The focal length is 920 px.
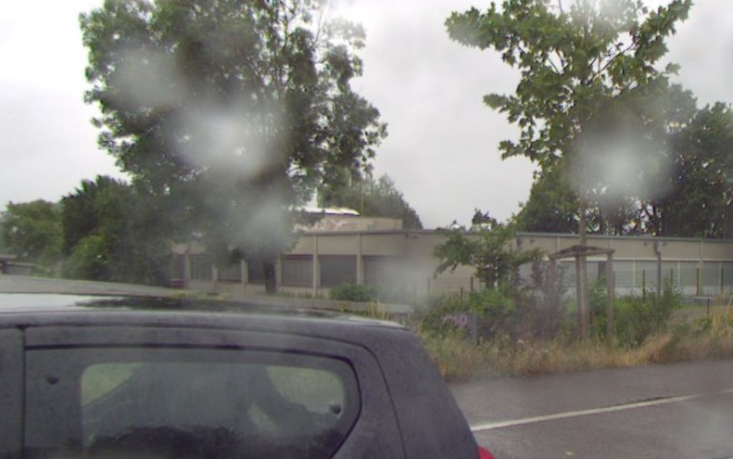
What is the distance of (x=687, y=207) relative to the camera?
228 ft

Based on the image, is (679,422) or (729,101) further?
(729,101)

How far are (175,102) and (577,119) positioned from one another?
24.6m

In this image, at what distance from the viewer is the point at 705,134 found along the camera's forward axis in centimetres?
6980

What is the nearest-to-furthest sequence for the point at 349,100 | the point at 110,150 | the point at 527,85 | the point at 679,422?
1. the point at 679,422
2. the point at 527,85
3. the point at 110,150
4. the point at 349,100

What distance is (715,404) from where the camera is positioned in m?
8.88

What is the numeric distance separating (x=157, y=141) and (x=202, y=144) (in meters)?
5.04

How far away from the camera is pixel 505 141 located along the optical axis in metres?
13.0

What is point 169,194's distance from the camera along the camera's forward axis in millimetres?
34641

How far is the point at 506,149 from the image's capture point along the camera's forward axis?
12.9m

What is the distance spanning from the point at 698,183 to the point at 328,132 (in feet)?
138

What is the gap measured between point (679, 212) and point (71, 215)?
45115mm

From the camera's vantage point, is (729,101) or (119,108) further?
(729,101)

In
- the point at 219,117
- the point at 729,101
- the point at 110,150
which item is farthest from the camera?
the point at 729,101

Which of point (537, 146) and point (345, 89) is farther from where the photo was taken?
point (345, 89)

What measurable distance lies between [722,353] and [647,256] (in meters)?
47.4

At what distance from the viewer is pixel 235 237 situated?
33.4 m

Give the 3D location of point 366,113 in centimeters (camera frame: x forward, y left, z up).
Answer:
(3973, -9, 472)

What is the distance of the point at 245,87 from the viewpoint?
4147 centimetres

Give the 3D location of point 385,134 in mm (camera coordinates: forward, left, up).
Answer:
(38674, -834, 3784)

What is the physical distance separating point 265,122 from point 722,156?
4830cm

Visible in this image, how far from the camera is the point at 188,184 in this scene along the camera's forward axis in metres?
33.7

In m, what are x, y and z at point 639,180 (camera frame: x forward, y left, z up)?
(72.44, -22.02, 3.84)
